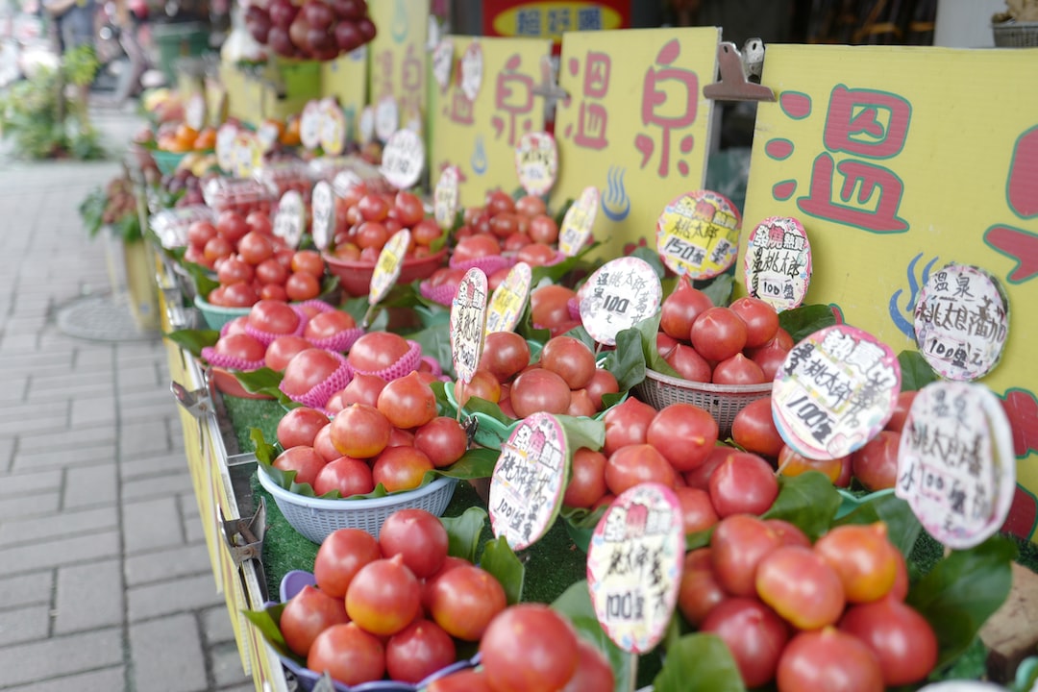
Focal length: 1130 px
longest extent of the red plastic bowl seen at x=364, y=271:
0.6 feet.
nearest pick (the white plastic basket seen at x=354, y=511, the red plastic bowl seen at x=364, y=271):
The white plastic basket.
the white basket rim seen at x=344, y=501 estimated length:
0.6 feet.
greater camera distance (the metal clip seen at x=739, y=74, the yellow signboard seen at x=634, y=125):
The yellow signboard.
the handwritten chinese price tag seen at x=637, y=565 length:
0.4 feet.
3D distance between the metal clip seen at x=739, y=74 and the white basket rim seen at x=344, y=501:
2.3 feet.
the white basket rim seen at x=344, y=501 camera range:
3.6 feet.
